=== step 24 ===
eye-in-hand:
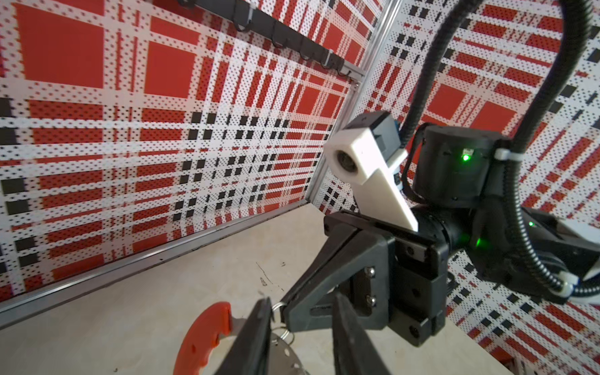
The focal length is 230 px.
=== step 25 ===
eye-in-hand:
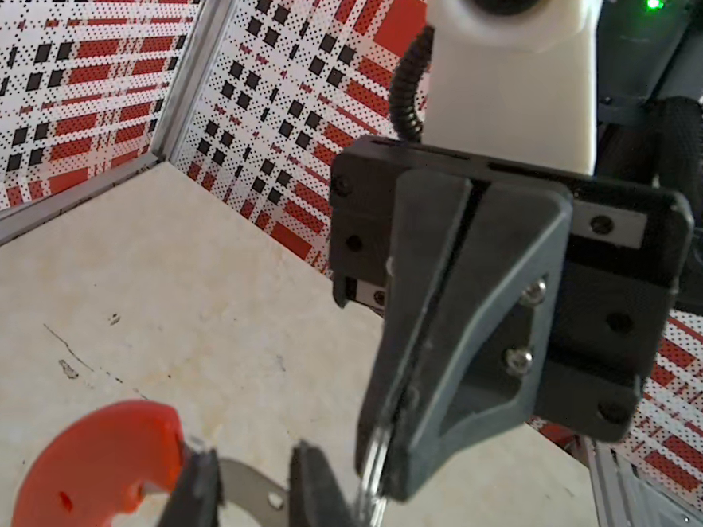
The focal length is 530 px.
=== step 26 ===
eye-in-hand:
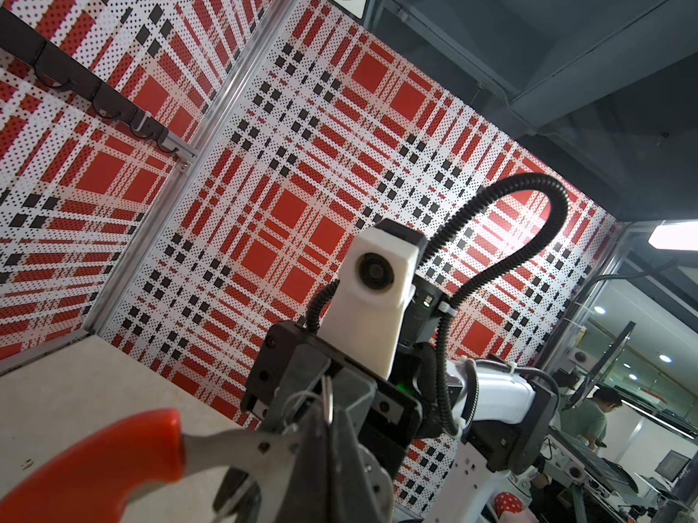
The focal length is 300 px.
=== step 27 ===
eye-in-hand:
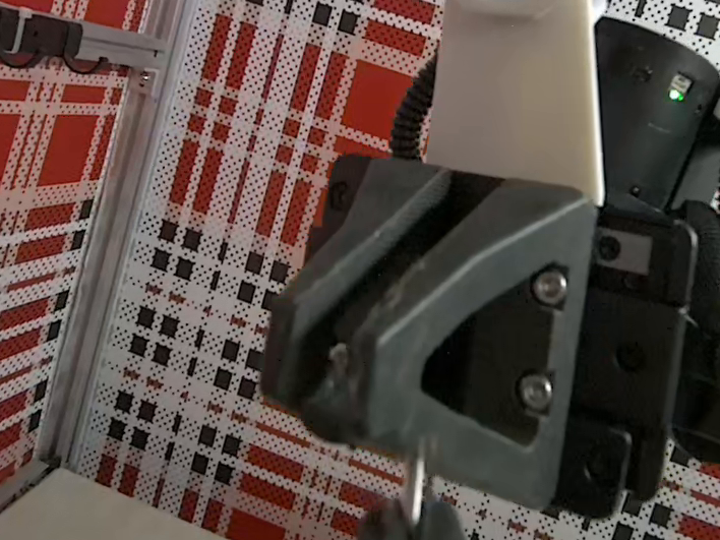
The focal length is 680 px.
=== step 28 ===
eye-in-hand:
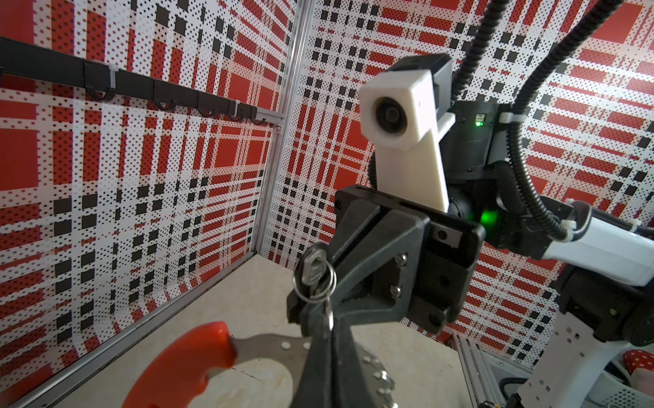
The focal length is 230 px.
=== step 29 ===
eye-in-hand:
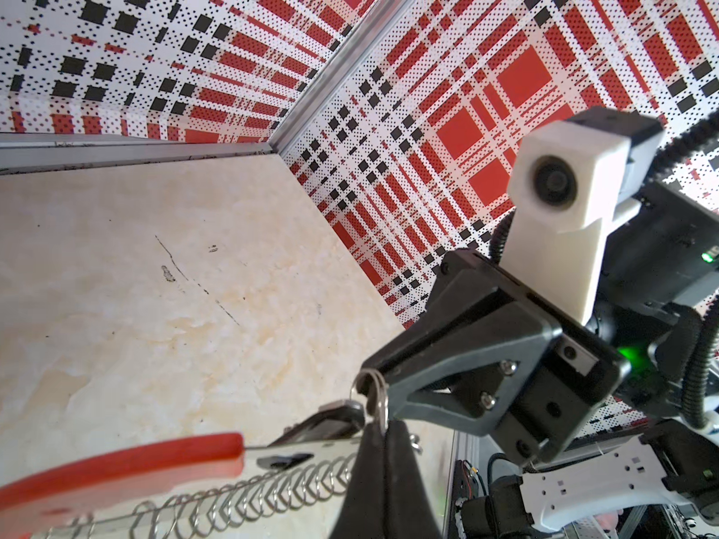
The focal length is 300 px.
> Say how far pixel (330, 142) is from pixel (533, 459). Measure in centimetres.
Approx. 69.1 cm
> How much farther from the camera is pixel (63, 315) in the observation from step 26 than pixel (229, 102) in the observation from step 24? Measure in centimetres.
14.4 cm
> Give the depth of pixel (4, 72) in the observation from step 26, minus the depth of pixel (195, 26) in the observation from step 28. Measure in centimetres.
-10.8 cm
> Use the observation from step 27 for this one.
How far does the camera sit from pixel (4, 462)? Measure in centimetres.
Approx. 82.5 cm
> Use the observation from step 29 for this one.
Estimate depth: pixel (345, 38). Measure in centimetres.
Approx. 58.8 cm
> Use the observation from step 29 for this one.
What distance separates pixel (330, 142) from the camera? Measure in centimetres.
Approx. 71.2 cm
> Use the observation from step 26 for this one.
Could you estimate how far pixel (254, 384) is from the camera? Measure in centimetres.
Approx. 18.5 cm
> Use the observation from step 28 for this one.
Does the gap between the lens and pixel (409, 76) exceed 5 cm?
Yes
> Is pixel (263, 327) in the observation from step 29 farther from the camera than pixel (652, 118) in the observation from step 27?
Yes
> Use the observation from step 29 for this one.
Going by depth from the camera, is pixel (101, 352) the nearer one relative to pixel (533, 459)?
No
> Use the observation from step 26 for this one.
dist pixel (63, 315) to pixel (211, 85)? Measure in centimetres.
Approx. 55.7 cm
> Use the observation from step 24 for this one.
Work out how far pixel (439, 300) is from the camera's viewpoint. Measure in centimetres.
Approx. 15.6 cm
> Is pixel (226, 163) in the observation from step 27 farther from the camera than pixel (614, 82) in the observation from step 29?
Yes
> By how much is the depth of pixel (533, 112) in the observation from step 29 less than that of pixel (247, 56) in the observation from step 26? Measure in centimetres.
14.1 cm
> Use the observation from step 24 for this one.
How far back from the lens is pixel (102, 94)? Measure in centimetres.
Approx. 30.6 cm
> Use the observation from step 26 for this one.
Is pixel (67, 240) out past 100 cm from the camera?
No
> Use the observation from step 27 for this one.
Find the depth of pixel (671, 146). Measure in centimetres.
Approx. 23.1 cm
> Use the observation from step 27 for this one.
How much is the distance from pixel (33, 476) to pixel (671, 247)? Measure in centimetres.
Approx. 83.6 cm
